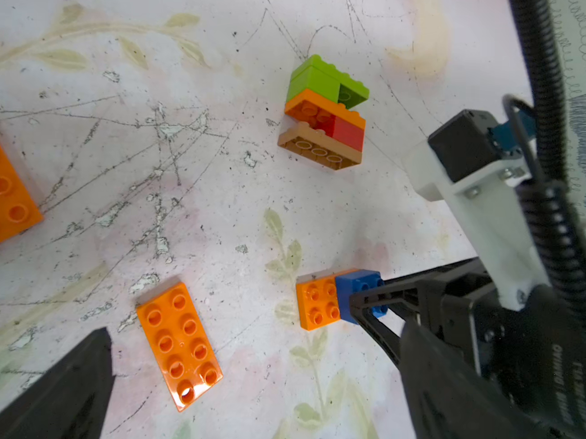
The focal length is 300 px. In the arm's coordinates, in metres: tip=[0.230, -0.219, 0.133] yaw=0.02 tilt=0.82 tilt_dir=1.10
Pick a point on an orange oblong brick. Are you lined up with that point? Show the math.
Orange oblong brick: pixel (316, 293)
Going straight down, the gripper lands at: (179, 299)
Error right in the image ≈ 0.106 m
Error up in the image ≈ -0.003 m
Image right, in the arm's axes = (cos(yaw), sin(yaw)) = (cos(0.02), sin(0.02)) = (1.000, 0.020)
Image up, in the arm's axes = (-sin(yaw), cos(yaw)) = (-0.020, 1.000)
Move = error right * image right + error up * image up = 0.106 * (1.000, 0.020) + (-0.003) * (-0.020, 1.000) = (0.106, -0.001) m
New position = tip + move = (0.230, -0.219) + (0.106, -0.001) = (0.336, -0.220) m
Length of the move = sqrt(0.106^2 + (-0.001)^2) = 0.106 m
Lined up (within 0.02 m)? 0.106 >= 0.02, so no
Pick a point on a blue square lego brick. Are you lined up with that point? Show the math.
Blue square lego brick: pixel (361, 280)
Going straight down, the gripper lands at: (179, 299)
Error right in the image ≈ 0.135 m
Error up in the image ≈ 0.006 m
Image right, in the arm's axes = (cos(yaw), sin(yaw)) = (cos(0.02), sin(0.02)) = (1.000, 0.020)
Image up, in the arm's axes = (-sin(yaw), cos(yaw)) = (-0.020, 1.000)
Move = error right * image right + error up * image up = 0.135 * (1.000, 0.020) + 0.006 * (-0.020, 1.000) = (0.135, 0.009) m
New position = tip + move = (0.230, -0.219) + (0.135, 0.009) = (0.365, -0.210) m
Length of the move = sqrt(0.135^2 + 0.009^2) = 0.135 m
Lined up (within 0.02 m)? 0.135 >= 0.02, so no
